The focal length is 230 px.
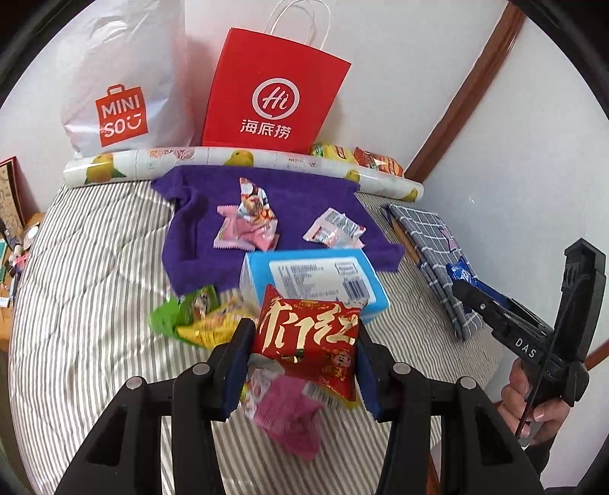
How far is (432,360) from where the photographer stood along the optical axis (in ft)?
0.993

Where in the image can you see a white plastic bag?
(121, 95)

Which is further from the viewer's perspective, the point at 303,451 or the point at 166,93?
the point at 166,93

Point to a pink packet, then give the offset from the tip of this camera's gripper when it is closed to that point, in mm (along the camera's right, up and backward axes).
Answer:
[289,415], offset (-8, -79, -20)

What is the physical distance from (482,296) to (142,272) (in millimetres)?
351

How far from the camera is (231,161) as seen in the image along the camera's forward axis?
0.353 m

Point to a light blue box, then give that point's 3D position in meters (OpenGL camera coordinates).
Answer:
[316, 281], at (0.016, -0.018, -0.238)

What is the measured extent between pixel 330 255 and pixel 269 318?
176 mm

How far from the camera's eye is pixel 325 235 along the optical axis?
13.66 inches

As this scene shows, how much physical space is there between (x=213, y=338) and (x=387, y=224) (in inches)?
17.71

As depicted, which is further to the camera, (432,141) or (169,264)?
(432,141)

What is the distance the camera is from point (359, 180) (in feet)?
1.610

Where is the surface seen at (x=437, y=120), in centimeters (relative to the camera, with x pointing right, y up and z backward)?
(45.4, 48.0, -56.9)

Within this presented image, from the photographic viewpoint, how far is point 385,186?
540 millimetres

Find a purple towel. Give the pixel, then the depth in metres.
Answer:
(198, 228), 0.293 metres

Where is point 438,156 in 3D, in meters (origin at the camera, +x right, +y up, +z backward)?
(0.474, 0.371, -0.641)

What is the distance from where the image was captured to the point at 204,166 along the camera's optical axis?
1.098 feet

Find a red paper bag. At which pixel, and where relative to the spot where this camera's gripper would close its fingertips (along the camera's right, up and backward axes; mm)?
[274, 95], offset (-45, 326, -195)

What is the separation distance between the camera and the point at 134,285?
217mm

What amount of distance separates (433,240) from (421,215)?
0.083 metres

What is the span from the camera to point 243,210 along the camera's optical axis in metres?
0.265

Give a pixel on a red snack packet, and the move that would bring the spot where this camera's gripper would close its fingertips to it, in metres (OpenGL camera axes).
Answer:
(308, 342), offset (0.004, 0.003, 0.038)

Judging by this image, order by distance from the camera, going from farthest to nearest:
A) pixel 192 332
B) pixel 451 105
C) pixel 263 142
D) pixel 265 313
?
pixel 451 105 > pixel 263 142 > pixel 192 332 > pixel 265 313
